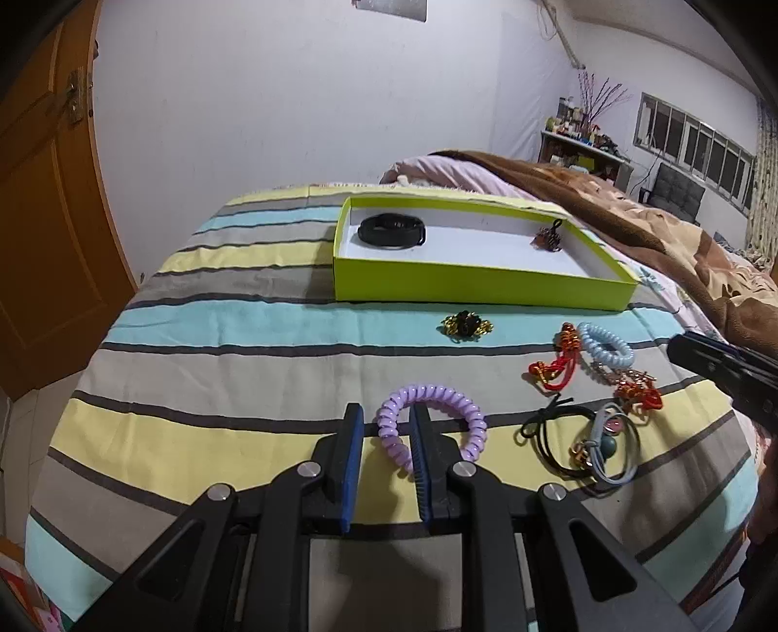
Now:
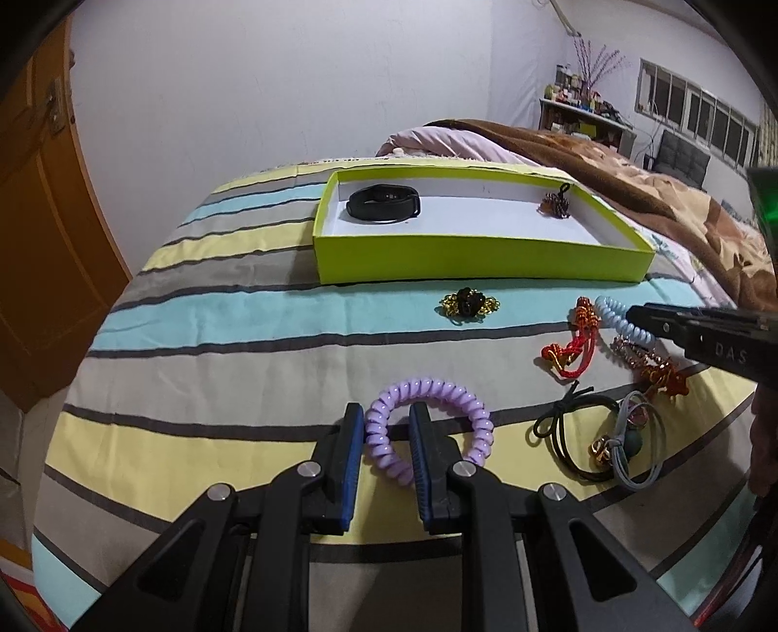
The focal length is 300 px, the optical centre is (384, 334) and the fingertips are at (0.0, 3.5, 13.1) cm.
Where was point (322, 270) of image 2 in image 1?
[338, 288]
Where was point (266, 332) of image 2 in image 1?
[286, 339]
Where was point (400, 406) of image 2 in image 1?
[407, 406]
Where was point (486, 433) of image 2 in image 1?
[481, 431]
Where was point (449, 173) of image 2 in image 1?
[452, 205]
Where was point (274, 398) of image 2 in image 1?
[294, 397]
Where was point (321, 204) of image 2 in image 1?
[338, 228]
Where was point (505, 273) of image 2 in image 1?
[500, 299]
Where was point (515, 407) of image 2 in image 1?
[504, 413]
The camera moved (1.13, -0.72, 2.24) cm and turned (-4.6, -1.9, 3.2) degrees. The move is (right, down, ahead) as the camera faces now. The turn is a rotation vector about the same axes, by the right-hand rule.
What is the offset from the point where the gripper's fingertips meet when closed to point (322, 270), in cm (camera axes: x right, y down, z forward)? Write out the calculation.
Match in image 1: (338, 288)
Lens distortion: too large to triangulate
Depth by eye ≈ 17.9 cm
Right of the camera = (x - centre x) × depth / focal length = (322 - 384) × 17.9 / 300 = -3.7 cm
Down from the camera = (y - centre y) × depth / focal length = (270 - 334) × 17.9 / 300 = -3.8 cm
Offset = (right, down, depth) - fingertips = (-3.7, -3.8, 17.9) - (0.0, 3.5, 13.1) = (-3.7, -7.3, 4.8) cm
Would closing now pinch that exact spot? no
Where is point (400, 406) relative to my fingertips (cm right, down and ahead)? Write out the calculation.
Match in image 1: (407, 406)
Lens distortion: small
Corrected for the turn = (407, 406) rotated by (4.6, 1.9, -3.2) degrees = (420, 380)
Parallax in y = 380 - 406 = -26 px
Pixels from centre = 380 - 334 = 46 px
Depth = (focal length × move down - pixels from centre × move ahead) / parallax = (300 × (-0.72) - 46 × 2.24) / (-26) = (-216 - 103.04) / (-26) = -319.04 / (-26) = 12.3 cm
Right of the camera = (x - centre x) × depth / focal length = (400 - 384) × 12.3 / 300 = 0.7 cm
Down from the camera = (y - centre y) × depth / focal length = (406 - 334) × 12.3 / 300 = 3.0 cm
Offset = (right, down, depth) - fingertips = (0.7, 3.0, 12.3) - (0.0, 3.5, 13.1) = (0.7, -0.5, -0.8) cm
Would closing now pinch that exact spot? yes
